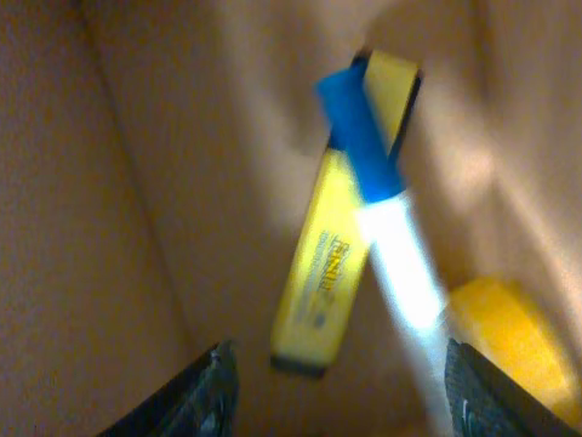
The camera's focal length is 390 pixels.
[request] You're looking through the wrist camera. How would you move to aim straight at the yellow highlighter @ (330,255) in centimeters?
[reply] 0.5 centimeters to the left and 0.1 centimeters up.
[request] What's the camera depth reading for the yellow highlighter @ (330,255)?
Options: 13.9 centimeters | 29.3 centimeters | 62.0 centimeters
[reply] 13.9 centimeters
